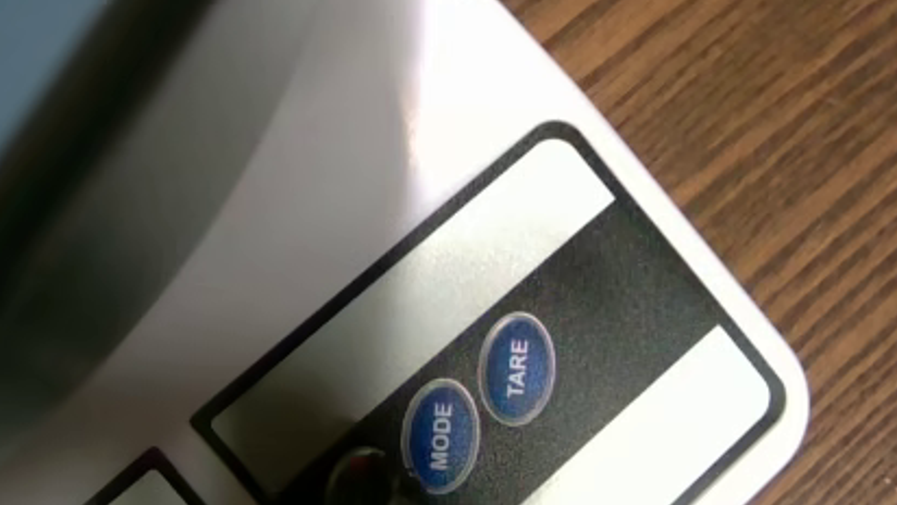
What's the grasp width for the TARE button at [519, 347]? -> 1.1 cm
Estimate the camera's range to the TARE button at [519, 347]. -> 10.0 cm
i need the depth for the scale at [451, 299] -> 10.0 cm
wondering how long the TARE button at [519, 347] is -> 1.6 cm
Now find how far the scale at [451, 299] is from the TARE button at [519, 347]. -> 1.2 cm
